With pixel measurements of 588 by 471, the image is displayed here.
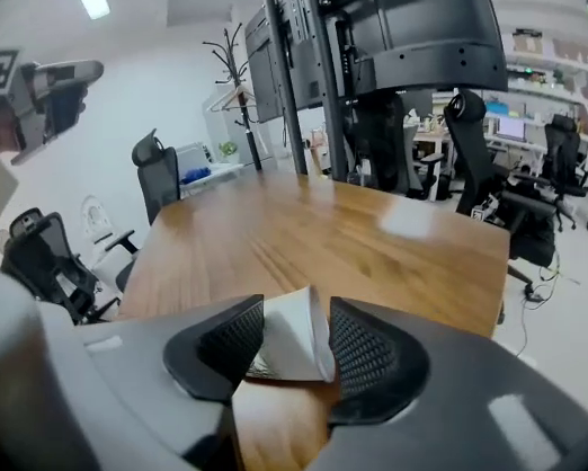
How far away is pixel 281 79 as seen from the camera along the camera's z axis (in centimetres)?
43.9

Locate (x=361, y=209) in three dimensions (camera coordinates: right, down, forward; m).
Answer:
(0.128, -0.049, 0.304)

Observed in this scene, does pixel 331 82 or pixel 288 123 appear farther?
pixel 288 123

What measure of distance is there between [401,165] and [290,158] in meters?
1.586

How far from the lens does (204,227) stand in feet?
1.245

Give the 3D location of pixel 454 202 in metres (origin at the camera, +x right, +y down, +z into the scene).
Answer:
(1.689, -0.310, 1.333)

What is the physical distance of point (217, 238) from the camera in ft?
1.052

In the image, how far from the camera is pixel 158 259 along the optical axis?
0.960ft

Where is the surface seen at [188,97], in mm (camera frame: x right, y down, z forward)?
(-1177, -1472, 1318)

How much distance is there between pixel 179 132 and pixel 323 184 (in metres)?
1.886

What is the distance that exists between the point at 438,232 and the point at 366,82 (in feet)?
1.433

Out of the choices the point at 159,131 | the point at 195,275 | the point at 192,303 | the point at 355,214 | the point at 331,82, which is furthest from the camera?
the point at 159,131

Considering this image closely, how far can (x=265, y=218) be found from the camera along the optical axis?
1.159 ft

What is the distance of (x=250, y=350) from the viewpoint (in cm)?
10.0

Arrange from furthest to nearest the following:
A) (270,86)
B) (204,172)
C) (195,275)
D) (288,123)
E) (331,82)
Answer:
(204,172)
(270,86)
(288,123)
(331,82)
(195,275)

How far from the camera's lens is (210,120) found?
138.9cm

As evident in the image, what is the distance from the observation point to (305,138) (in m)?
1.483

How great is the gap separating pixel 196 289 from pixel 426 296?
0.896 feet

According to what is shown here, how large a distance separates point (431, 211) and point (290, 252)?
25.7 cm

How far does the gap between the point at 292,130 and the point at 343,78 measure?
24.4cm

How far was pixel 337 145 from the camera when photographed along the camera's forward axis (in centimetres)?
42.5

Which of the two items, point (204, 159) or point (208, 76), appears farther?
point (208, 76)

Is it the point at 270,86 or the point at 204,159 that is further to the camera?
the point at 204,159
